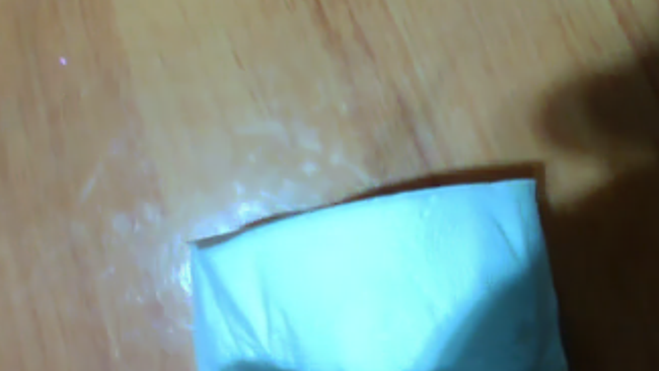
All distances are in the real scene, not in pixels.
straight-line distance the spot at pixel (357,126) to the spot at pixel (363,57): 23 millimetres
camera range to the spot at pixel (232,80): 316 millimetres
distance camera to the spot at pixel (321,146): 314 millimetres
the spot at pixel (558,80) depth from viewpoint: 310 millimetres
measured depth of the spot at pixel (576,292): 308 millimetres
